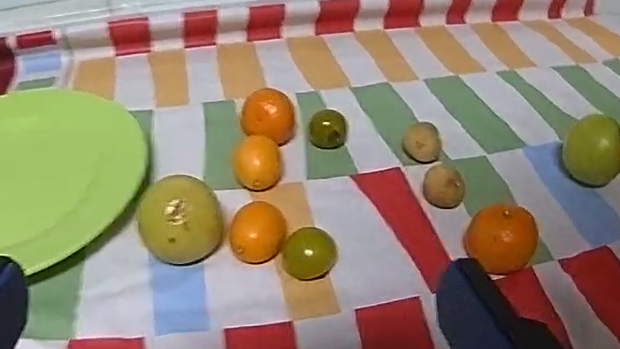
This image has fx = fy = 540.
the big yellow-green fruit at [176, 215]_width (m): 0.046
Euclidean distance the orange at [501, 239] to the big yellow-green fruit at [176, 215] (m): 0.176
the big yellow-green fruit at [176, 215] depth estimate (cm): 28.0
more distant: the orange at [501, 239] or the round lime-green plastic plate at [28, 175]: round lime-green plastic plate
